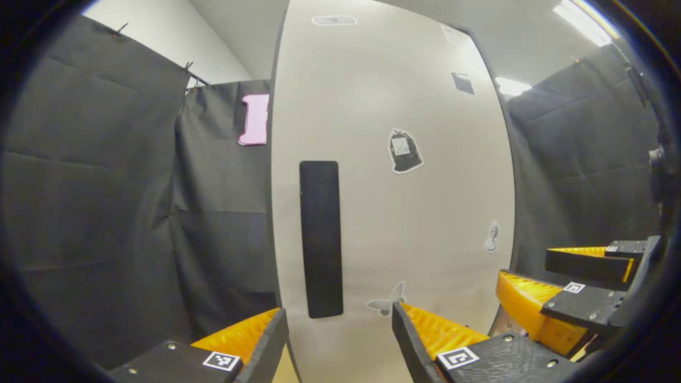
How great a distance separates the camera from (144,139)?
0.682m

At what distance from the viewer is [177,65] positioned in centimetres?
83.8

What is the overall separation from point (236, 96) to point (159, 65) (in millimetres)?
507

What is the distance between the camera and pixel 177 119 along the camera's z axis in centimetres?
88.9

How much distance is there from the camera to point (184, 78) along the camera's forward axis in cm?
90.8

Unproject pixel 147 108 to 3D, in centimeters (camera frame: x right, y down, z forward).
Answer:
(-86.7, -42.7, 68.7)

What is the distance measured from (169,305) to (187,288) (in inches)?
5.34

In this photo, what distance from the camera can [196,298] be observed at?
30.35 inches

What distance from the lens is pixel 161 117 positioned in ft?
2.555

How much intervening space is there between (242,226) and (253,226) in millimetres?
50

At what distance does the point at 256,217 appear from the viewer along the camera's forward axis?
903mm

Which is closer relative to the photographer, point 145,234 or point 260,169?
point 145,234

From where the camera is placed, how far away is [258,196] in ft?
3.065

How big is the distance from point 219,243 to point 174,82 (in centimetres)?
97.6

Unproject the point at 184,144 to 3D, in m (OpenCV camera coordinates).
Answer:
(-0.740, -0.255, 0.878)

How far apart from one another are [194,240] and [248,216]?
0.281 m

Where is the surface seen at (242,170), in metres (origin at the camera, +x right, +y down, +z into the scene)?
(-0.434, -0.106, 0.943)

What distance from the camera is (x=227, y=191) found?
90.3cm

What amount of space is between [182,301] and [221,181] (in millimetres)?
666
